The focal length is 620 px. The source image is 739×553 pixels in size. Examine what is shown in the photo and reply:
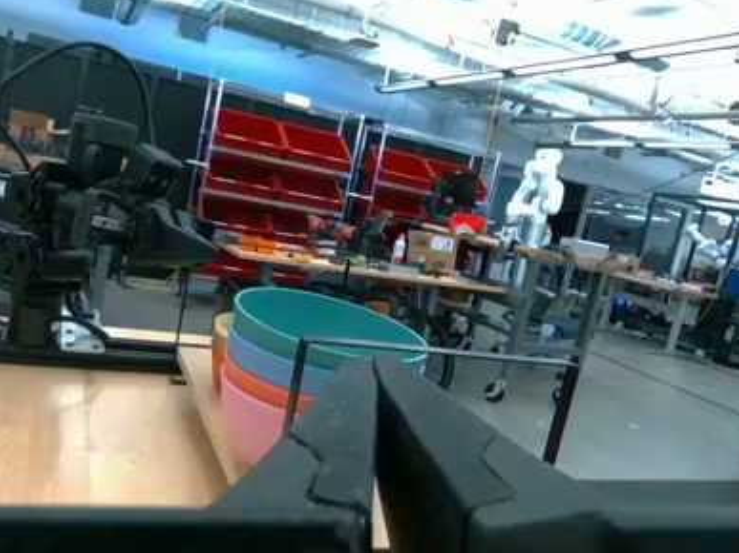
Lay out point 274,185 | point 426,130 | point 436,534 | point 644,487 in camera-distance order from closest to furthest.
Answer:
point 436,534 → point 644,487 → point 274,185 → point 426,130

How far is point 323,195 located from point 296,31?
1595mm

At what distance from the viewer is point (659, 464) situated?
3.328 m

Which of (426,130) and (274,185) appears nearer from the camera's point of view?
(274,185)

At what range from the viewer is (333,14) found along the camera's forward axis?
5.119m

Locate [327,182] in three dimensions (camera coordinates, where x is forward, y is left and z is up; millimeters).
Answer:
(4655, 328, 710)

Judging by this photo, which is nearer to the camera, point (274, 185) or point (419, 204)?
point (274, 185)

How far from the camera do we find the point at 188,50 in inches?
197.01

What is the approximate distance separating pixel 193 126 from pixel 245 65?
1098 millimetres

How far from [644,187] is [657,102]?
781 millimetres

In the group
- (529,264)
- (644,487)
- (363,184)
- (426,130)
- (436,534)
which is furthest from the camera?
(426,130)

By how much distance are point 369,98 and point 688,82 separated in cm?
283.6

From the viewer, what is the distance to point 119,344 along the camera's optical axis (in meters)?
0.761

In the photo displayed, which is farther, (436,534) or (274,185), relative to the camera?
(274,185)

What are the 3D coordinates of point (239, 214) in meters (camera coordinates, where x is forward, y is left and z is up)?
(4.415, 0.946, 0.449)

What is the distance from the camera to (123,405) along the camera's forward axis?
0.626 meters

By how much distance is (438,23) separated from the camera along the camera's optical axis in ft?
17.020

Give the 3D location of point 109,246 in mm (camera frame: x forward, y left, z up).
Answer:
(574, 251, 29)

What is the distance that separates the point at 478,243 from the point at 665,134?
10.016 ft

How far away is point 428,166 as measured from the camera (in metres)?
5.208

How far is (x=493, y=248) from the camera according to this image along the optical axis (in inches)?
155.48

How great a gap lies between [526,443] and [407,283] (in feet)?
3.356

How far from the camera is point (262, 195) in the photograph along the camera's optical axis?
441.6 cm
